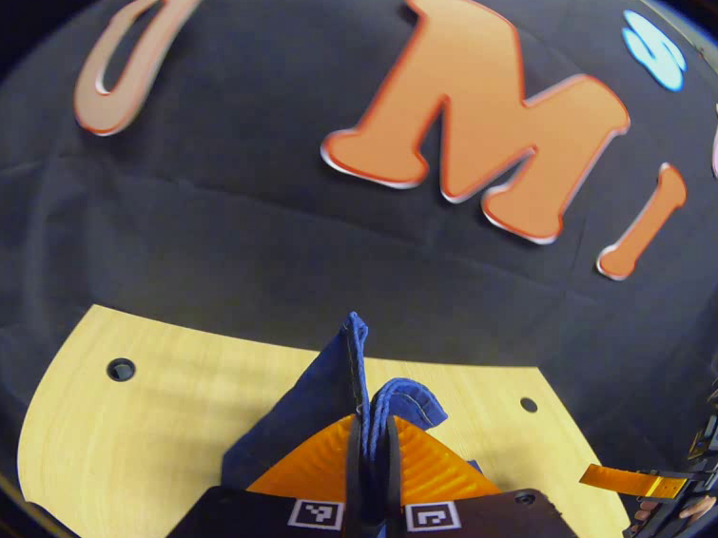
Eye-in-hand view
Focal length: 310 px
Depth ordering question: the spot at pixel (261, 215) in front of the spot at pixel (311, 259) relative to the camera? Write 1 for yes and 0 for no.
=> 1
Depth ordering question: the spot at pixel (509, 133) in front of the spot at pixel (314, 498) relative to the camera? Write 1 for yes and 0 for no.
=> 0
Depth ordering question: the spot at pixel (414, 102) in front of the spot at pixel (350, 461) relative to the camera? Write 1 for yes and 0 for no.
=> 0
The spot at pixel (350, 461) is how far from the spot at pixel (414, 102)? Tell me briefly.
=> About 33 centimetres, straight-line.
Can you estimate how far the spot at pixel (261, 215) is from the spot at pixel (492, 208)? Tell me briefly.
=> Estimated: 28 centimetres.
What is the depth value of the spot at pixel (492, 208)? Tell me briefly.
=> Estimated at 35 centimetres.
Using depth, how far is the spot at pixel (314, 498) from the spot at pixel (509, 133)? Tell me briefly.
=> Straight line: 38 centimetres.
